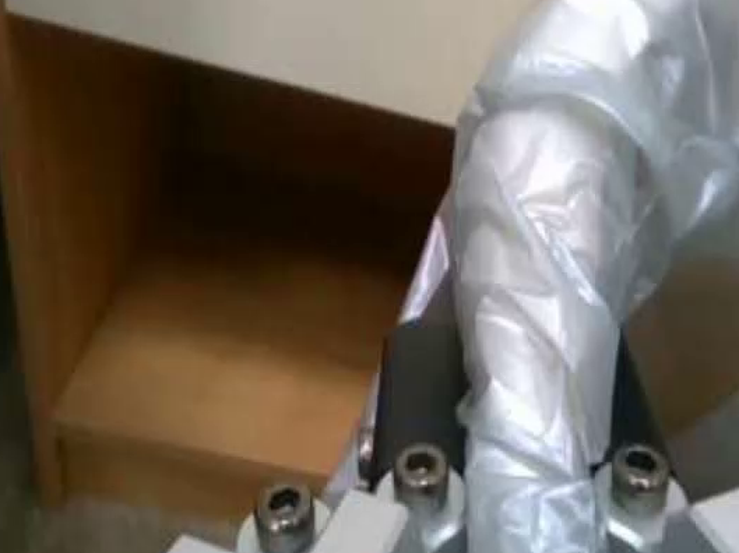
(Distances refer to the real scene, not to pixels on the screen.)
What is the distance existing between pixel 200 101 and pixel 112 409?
26.5cm

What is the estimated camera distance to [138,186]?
54.8cm

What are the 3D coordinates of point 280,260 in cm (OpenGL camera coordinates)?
(-7.6, 1.1, -59.5)

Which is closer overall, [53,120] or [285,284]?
[53,120]

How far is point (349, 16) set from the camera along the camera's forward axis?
0.322 meters

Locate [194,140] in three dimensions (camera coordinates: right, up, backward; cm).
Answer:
(-16.6, 9.8, -67.0)

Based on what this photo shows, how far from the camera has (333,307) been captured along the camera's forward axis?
1.863ft

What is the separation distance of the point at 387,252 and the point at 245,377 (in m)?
0.177

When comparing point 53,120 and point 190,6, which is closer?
point 190,6

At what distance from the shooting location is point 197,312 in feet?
1.773

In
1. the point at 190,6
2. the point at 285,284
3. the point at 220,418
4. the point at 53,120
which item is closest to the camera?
the point at 190,6

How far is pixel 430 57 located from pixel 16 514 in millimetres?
371

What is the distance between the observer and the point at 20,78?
0.361 meters

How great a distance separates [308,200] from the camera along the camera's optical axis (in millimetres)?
656

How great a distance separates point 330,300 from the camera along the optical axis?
22.53 inches

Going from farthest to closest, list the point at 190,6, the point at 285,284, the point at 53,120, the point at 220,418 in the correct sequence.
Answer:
the point at 285,284, the point at 220,418, the point at 53,120, the point at 190,6

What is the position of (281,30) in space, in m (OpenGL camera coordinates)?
(-0.041, 0.088, -0.328)

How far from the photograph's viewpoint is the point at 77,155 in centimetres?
44.1

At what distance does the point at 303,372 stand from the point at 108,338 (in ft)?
0.462

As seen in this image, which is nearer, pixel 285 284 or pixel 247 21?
pixel 247 21

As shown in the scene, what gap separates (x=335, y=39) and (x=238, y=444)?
0.232 m

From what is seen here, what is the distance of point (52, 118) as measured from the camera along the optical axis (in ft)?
1.317

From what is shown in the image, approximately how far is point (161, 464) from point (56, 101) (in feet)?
0.625
